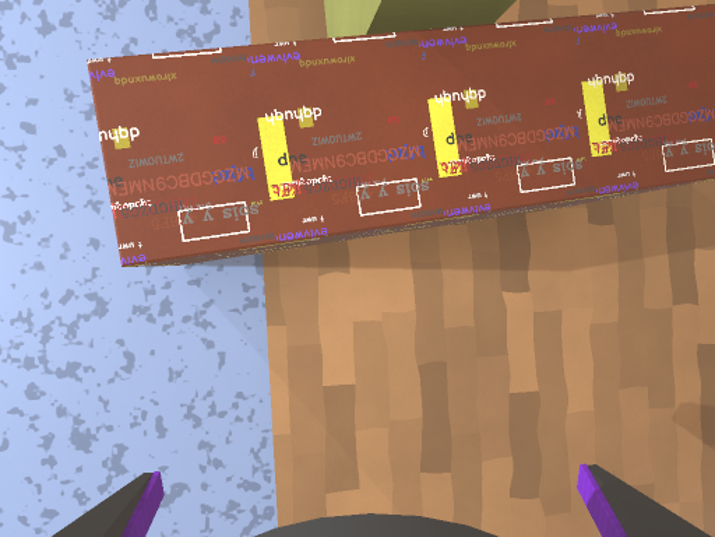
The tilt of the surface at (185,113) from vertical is 90°.
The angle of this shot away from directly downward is 10°.
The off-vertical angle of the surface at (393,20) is 0°.
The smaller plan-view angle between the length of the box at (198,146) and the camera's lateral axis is 9°.
